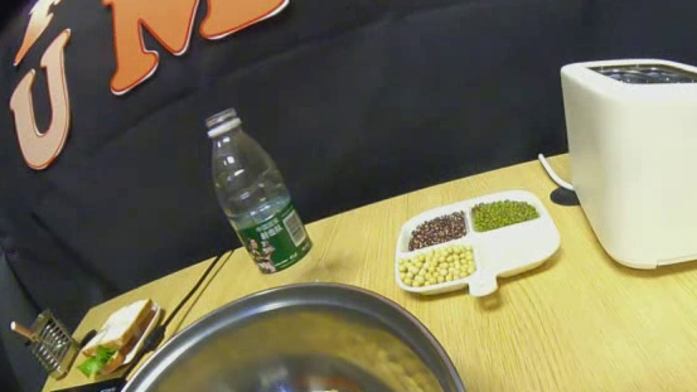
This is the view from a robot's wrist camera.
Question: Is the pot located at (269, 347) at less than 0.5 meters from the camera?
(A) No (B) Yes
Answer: B

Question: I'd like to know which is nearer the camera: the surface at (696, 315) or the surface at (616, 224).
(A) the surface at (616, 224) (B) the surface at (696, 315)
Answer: B

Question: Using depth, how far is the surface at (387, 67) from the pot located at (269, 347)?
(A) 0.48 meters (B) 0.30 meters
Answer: A

